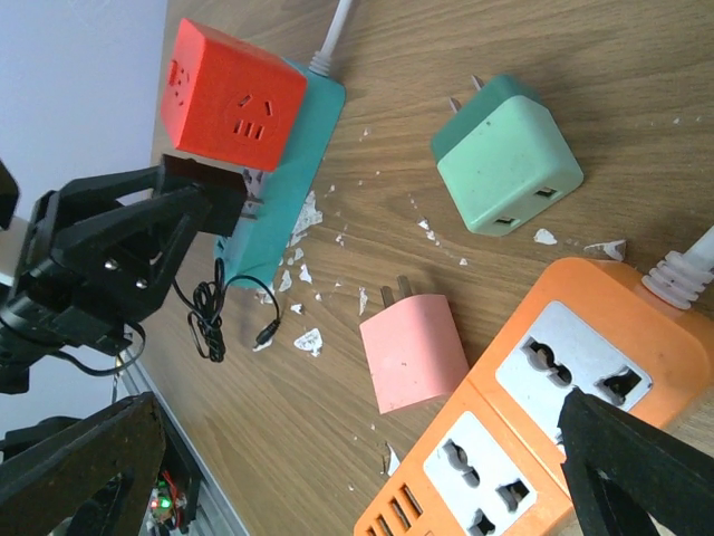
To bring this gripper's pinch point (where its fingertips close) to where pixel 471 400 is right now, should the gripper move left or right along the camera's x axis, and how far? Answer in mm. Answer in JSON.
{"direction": "right", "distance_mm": 38}

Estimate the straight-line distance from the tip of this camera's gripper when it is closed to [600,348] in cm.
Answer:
7.0

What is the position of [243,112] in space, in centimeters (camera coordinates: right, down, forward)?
(-6.1, -8.4, 23.1)

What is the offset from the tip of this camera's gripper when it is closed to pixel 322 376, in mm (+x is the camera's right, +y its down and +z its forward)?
(-23, 34, 177)

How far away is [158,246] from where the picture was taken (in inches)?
10.40

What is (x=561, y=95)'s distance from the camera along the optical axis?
0.162 meters

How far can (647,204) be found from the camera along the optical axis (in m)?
0.138

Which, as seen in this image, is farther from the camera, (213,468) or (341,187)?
(213,468)

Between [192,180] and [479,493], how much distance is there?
207 millimetres

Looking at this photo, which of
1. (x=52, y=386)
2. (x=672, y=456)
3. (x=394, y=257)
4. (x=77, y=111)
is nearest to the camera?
(x=672, y=456)

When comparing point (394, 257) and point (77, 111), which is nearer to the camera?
point (394, 257)

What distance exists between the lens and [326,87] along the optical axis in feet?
0.849

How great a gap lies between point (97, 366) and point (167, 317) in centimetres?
29.4

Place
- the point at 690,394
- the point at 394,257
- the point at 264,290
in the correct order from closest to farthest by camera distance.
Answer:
1. the point at 690,394
2. the point at 394,257
3. the point at 264,290

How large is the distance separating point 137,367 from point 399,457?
56.0 centimetres

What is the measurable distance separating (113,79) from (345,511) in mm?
684

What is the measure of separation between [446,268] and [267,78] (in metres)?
0.136

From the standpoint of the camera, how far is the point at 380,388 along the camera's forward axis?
19.1cm

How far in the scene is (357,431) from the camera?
0.243 meters

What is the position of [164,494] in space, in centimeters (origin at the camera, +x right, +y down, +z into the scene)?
(-20.3, 23.4, 45.2)

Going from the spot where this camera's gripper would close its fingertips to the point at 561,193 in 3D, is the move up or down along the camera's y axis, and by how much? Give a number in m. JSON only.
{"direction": "up", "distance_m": 0.060}

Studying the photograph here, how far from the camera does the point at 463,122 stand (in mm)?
164

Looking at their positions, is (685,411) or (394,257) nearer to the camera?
(685,411)

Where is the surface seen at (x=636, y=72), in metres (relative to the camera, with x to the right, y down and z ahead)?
(0.092, -0.065, 0.142)

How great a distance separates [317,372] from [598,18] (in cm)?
22.7

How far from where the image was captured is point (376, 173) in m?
0.243

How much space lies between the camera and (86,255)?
22.3 cm
